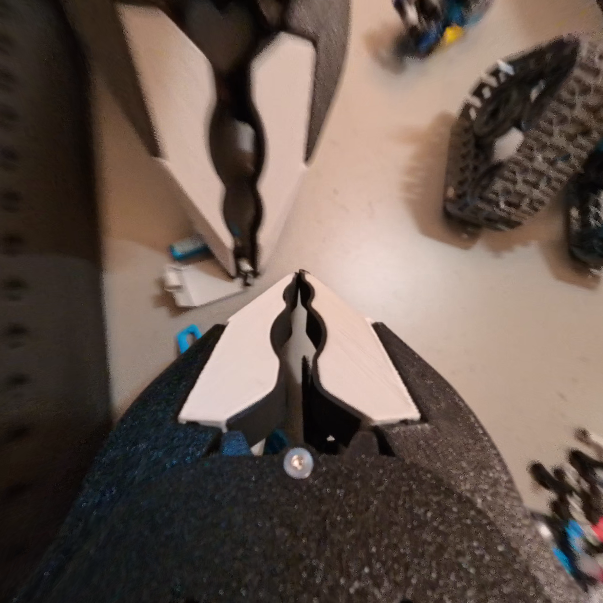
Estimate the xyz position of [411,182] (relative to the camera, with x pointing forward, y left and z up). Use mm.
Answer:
(191, -83, 90)

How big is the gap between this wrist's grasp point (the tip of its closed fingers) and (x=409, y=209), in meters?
0.102

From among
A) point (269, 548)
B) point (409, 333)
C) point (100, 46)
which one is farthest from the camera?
point (409, 333)

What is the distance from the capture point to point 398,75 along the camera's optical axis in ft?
0.675

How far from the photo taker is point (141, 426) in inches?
2.45

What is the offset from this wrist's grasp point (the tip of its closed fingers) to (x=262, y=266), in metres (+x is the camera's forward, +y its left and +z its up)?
(-0.005, 0.022, 0.005)

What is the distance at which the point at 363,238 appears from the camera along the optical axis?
175 millimetres

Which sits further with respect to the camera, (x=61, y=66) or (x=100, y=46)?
(x=61, y=66)

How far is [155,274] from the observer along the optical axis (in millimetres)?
145

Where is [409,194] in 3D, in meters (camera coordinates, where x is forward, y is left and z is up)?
(0.189, -0.081, 0.080)

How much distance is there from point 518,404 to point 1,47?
0.366 m

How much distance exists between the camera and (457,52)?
223 millimetres

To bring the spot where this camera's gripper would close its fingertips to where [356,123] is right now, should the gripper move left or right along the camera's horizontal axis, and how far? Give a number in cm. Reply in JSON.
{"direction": "right", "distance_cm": 4.2}

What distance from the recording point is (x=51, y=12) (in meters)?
0.140

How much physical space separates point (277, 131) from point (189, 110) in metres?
0.034

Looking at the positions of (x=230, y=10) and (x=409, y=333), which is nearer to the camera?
(x=230, y=10)

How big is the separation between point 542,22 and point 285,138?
355 mm

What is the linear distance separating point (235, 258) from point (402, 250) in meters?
0.117

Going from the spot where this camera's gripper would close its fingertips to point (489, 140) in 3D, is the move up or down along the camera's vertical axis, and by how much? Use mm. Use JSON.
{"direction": "up", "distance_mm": 104}

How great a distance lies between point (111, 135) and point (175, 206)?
57 millimetres

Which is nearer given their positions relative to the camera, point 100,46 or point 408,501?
point 408,501

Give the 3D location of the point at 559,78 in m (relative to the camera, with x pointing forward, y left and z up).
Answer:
(0.140, -0.142, 0.123)

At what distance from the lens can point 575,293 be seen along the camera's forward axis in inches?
7.98

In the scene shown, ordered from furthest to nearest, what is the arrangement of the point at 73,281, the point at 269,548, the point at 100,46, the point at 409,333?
the point at 409,333 → the point at 73,281 → the point at 100,46 → the point at 269,548

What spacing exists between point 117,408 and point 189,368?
8.7cm

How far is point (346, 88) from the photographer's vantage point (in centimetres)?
19.3

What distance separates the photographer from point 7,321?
4.37 inches
